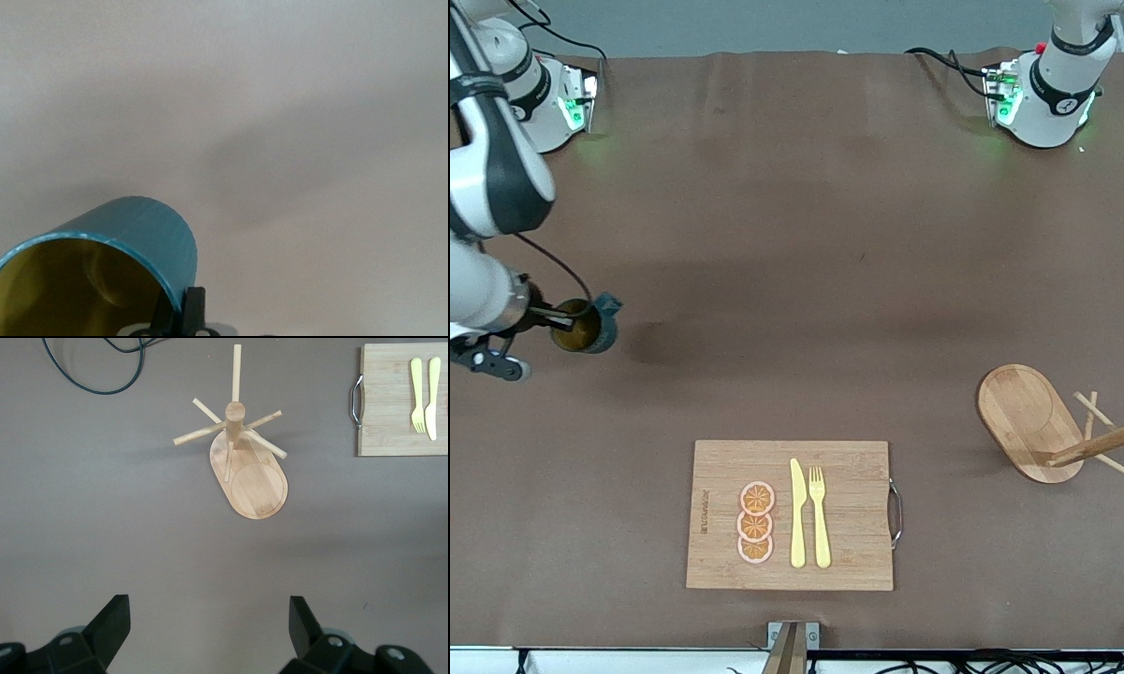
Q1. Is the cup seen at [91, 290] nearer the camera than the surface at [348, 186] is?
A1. yes

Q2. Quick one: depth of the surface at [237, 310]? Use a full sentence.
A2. The camera is separated from the surface at [237, 310] by 15.2 inches.

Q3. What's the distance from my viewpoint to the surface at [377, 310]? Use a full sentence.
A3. Relative to the camera, the surface at [377, 310] sits at a depth of 15.8 inches.

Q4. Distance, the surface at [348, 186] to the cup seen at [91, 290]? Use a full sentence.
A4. The cup seen at [91, 290] lies at a distance from the surface at [348, 186] of about 9.6 inches.

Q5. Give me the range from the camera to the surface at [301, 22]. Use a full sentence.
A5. The camera's distance to the surface at [301, 22] comes out to 11.6 inches.

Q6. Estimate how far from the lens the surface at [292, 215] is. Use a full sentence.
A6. The z-distance from the camera to the surface at [292, 215] is 13.9 inches.

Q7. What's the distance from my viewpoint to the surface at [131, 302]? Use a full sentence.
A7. Seen from the camera, the surface at [131, 302] lies at a depth of 8.5 inches.

